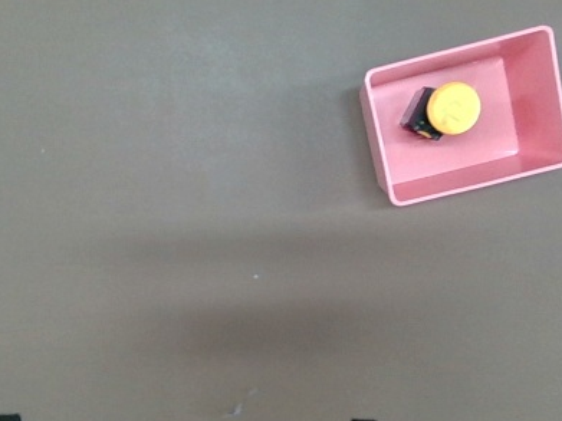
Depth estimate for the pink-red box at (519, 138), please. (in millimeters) 493
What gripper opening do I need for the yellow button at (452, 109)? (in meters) 0.038
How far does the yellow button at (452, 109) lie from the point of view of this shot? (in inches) 16.3
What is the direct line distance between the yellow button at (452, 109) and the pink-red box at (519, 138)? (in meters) 0.121
